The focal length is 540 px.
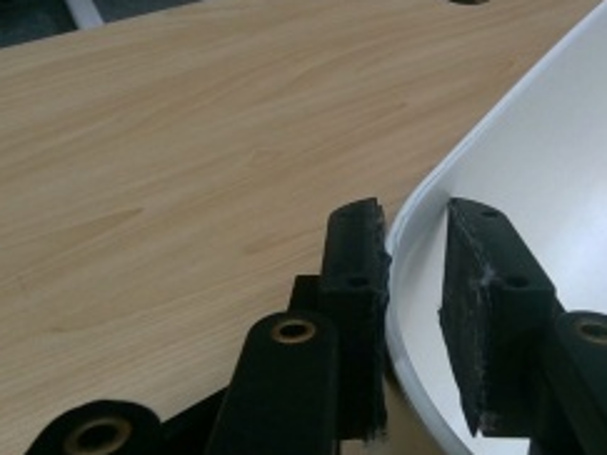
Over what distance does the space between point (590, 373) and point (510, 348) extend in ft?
0.051

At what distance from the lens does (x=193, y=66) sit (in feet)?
1.255

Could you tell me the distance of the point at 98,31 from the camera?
415mm

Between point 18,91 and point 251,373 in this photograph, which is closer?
point 251,373

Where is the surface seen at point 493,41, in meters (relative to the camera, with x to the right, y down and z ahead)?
(0.144, -0.142, 0.400)

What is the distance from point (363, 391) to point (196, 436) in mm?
24

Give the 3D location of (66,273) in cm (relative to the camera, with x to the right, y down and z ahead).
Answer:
(-11.1, 2.2, 26.9)

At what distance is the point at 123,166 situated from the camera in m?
0.318

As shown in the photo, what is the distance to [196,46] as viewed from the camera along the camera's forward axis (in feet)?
1.312

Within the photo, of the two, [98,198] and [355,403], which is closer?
[355,403]

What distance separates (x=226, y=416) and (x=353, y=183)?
9.87 inches

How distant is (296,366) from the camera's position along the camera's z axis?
6.5 centimetres

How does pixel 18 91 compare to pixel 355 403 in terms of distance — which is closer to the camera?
pixel 355 403

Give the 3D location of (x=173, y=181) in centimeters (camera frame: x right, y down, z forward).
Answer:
(-7.0, -2.5, 30.9)

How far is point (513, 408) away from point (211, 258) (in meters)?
0.209

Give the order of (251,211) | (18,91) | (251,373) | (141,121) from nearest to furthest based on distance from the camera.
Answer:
1. (251,373)
2. (251,211)
3. (141,121)
4. (18,91)

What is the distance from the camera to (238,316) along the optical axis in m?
0.249

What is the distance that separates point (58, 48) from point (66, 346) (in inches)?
9.68

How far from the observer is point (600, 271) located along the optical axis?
23.3cm

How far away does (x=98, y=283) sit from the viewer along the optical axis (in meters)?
0.265

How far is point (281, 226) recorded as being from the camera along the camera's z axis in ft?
0.930

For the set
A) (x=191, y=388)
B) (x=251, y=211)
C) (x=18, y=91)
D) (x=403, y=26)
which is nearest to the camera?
(x=191, y=388)

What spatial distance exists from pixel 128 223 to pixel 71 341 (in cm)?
6.8
